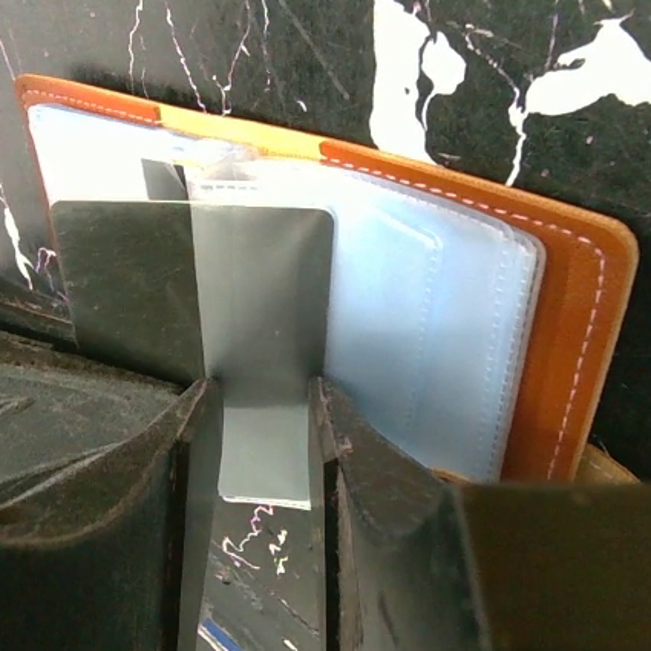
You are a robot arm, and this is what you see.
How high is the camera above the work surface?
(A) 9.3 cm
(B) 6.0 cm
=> A
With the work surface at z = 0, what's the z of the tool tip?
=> 1.5 cm
